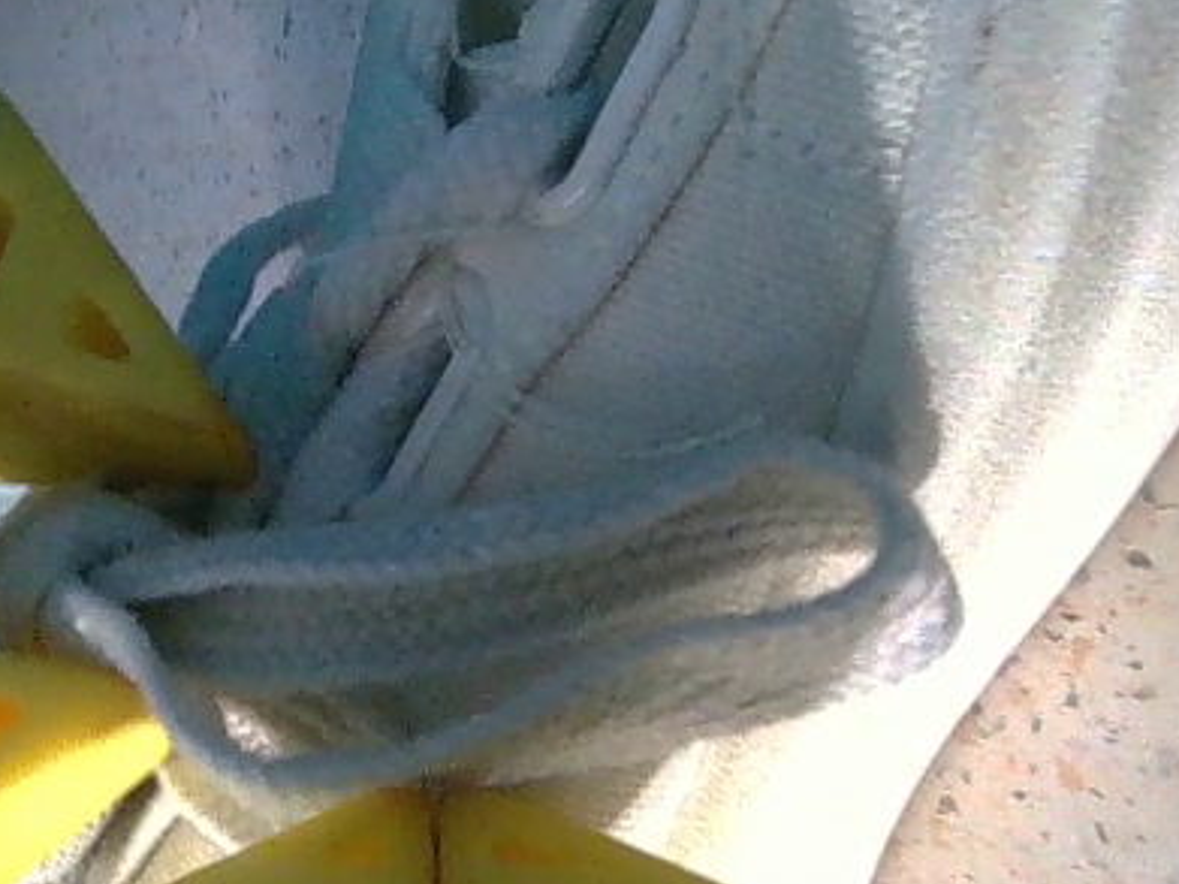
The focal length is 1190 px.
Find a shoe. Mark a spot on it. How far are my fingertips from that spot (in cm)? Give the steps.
Where the fingertips would meet: at (441, 852), depth ≈ 9.3 cm
Shoe: at (857, 55), depth ≈ 8.0 cm
Forward = object depth - fingertip depth = 8.0 - 9.3 = -1.3 cm
Right of the fingertips ≈ 2.8 cm
Down from the fingertips ≈ -5.9 cm
Total distance = sqrt(forward^2 + right^2 + down^2) = sqrt((-1.3)^2 + 2.8^2 + (-5.9)^2) = 6.7 cm
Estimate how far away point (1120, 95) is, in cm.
8.1
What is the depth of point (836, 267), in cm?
8.3
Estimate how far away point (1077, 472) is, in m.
0.09
